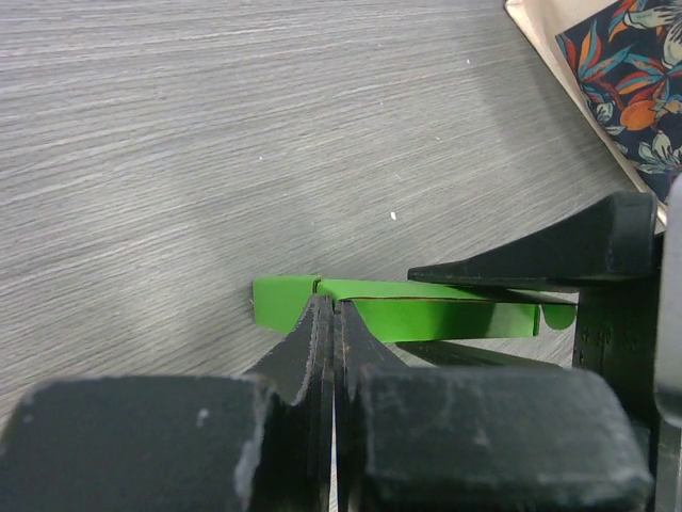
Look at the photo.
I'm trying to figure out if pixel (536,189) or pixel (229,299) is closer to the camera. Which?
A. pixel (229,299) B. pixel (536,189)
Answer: A.
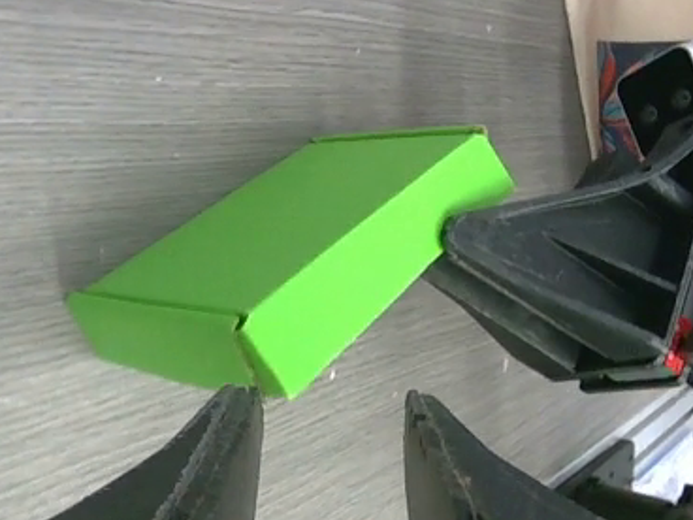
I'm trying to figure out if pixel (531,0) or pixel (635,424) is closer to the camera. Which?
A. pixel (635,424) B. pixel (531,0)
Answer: B.
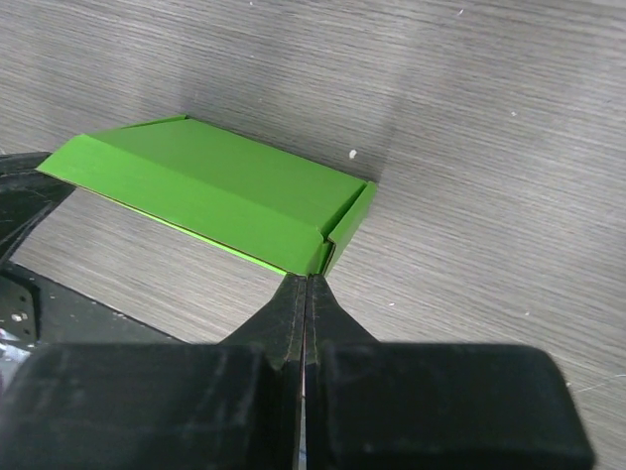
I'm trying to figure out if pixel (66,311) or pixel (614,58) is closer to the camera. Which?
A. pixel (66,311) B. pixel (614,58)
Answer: B.
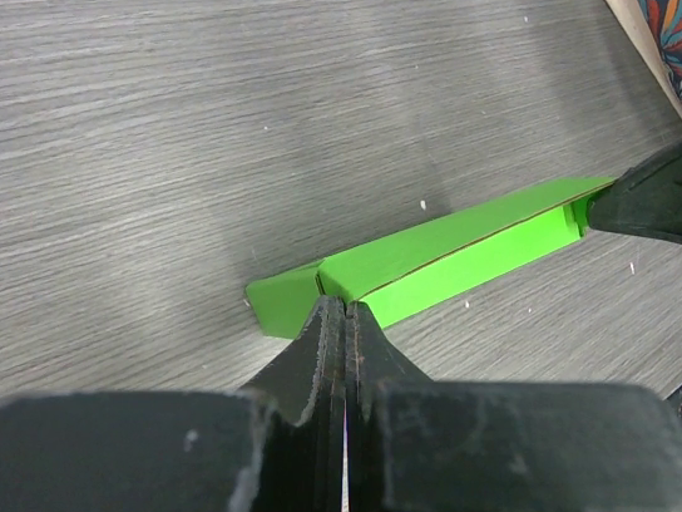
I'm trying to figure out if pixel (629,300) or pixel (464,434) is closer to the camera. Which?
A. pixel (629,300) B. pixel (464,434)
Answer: B.
